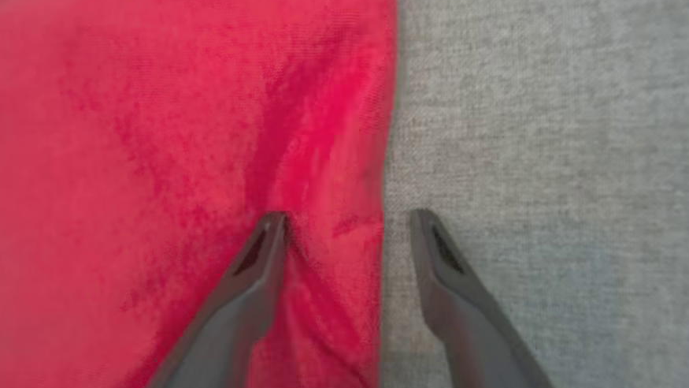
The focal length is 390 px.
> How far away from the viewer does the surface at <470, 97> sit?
91mm
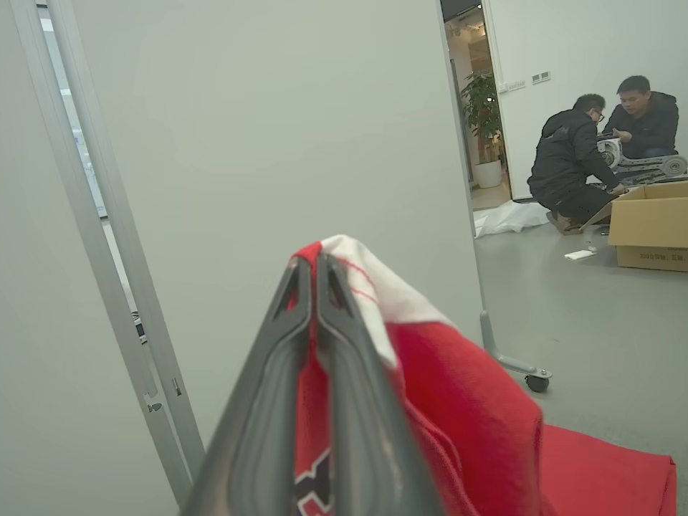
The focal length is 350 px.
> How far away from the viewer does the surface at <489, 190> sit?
4069mm
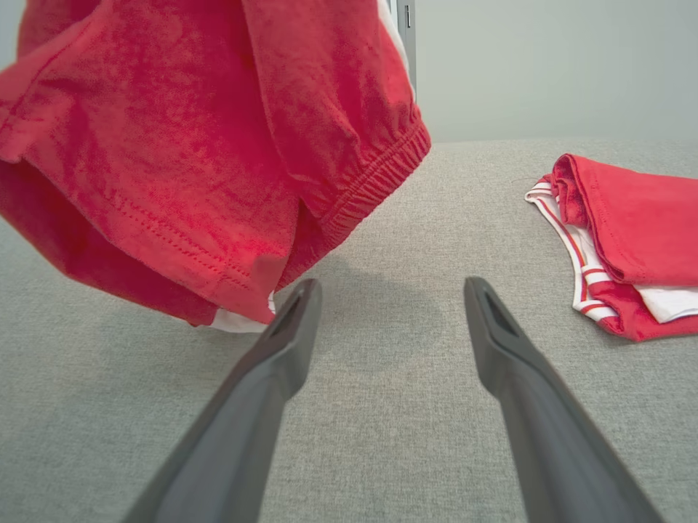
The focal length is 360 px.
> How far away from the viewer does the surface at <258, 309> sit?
181mm
